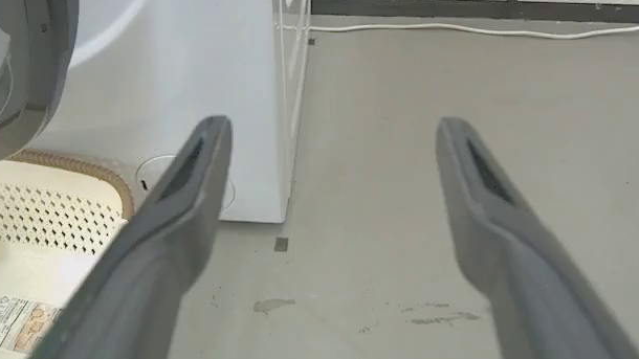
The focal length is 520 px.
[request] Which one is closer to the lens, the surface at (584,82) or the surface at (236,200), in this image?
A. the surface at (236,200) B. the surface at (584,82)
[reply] A
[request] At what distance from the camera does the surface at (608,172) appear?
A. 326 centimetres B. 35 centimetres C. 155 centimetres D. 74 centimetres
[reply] D
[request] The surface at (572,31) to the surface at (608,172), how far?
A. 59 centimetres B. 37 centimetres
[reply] B
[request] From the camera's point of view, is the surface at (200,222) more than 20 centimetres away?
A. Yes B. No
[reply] B
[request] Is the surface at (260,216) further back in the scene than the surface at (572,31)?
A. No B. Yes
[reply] A
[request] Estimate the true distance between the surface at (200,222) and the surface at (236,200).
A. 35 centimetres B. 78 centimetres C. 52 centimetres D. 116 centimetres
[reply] C
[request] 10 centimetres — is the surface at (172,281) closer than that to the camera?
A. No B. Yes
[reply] B
